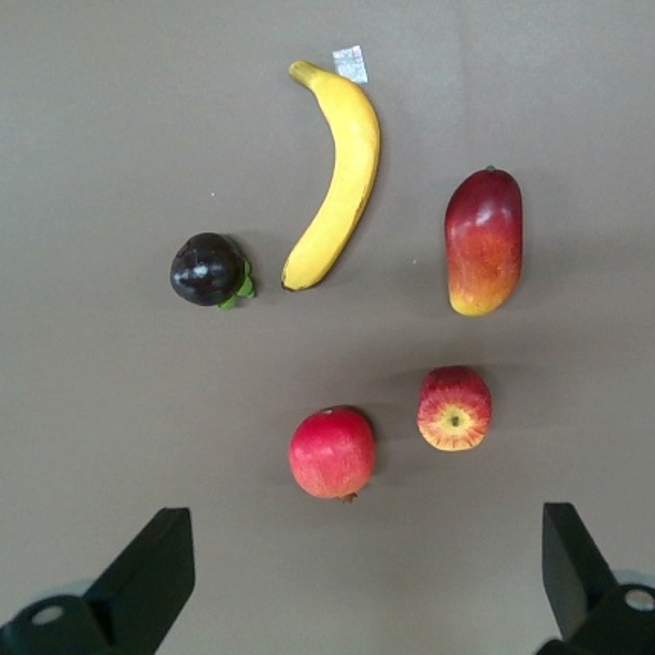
If the end effector wanted to touch the banana, how should it shift along each of its own axes, in metres? Format: JSON Positive means right and up and forward. Answer: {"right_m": -0.041, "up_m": 0.185, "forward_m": 0.321}
If the end effector wanted to touch the elongated red-and-yellow fruit at column 484, row 215, how should it shift along each of its own axes, in metres? Format: JSON Use signs: + is right and up and forward. Answer: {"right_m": 0.068, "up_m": 0.097, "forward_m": 0.302}
If the end effector wanted to touch the dark purple fruit at column 211, row 271, how should it shift along each of its own axes, in metres? Format: JSON Use signs: + is right and up and forward. Answer: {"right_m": -0.153, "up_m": 0.052, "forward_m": 0.330}
Is the apple at column 456, row 401 left or right of the gripper, and by how much, in metres? Format: JSON Use signs: + is right. Answer: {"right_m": 0.049}
What forward distance along the approach axis separates the fingertips from the apple at column 456, row 401, in metres? Format: JSON Answer: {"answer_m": 0.324}
